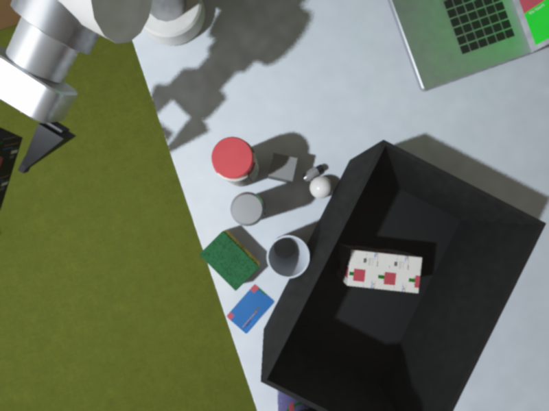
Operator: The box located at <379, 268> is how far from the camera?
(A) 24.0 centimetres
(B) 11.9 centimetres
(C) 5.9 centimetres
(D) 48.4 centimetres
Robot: D
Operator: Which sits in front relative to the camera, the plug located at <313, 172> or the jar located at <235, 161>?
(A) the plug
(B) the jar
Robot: B
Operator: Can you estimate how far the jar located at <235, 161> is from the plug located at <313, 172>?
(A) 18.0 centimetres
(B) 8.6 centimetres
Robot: A
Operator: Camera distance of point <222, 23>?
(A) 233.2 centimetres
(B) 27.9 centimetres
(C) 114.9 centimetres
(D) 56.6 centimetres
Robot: D
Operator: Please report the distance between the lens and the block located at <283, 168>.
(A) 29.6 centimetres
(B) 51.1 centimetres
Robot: B
